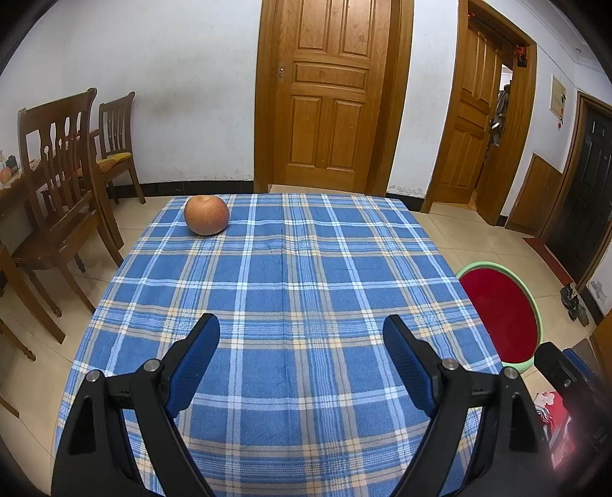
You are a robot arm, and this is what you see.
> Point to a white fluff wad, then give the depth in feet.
There isn't a white fluff wad in this view.
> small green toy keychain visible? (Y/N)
N.
